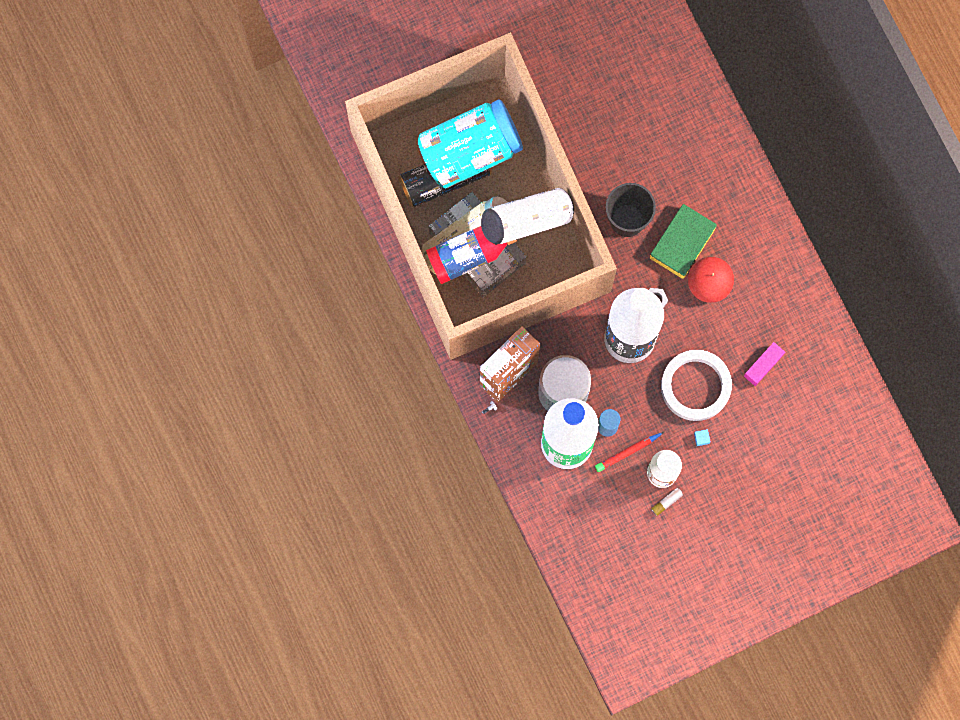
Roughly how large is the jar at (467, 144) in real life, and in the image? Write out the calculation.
True span ≈ 13.9 cm
Edges: (426, 164), (513, 123)
Span in the image = sqrt((513 - 426)^2 + (164 - 123)^2) = 96 px
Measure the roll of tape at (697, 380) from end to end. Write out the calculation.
True span ≈ 10.3 cm
Edges: (680, 416), (711, 354)
Span in the image = sqrt((711 - 680)^2 + (416 - 354)^2) = 69 px
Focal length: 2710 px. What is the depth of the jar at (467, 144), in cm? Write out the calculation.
Distance = focal length * true span / span in the image = 2710 * 13.9 / 96 = 392.4 cm
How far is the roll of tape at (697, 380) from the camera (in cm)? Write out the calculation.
Distance = focal length * true span / span in the image = 2710 * 10.3 / 69 = 404.5 cm
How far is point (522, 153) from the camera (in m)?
4.057
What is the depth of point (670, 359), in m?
4.007
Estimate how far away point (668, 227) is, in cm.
401.4
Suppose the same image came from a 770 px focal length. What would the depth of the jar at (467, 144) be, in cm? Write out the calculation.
Distance = focal length * true span / span in the image = 770 * 13.9 / 96 = 111.5 cm
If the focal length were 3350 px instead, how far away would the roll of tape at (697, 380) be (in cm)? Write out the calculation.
Distance = focal length * true span / span in the image = 3350 * 10.3 / 69 = 500.1 cm
